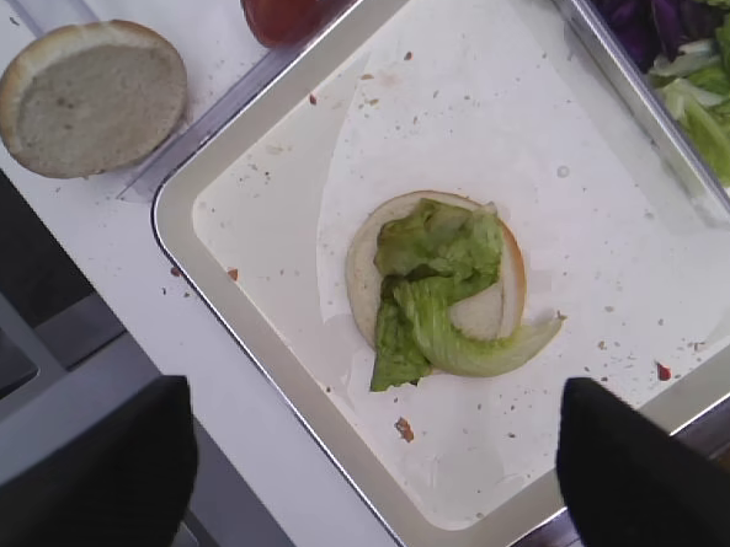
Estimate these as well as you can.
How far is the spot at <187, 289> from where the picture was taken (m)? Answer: 0.345 m.
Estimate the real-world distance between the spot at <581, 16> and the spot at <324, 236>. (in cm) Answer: 16.2 cm.
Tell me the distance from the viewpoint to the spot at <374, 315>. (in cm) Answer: 30.9 cm.
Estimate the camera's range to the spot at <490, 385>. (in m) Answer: 0.317 m.
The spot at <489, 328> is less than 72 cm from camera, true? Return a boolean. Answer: True
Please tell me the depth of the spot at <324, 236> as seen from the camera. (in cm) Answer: 32.4 cm.
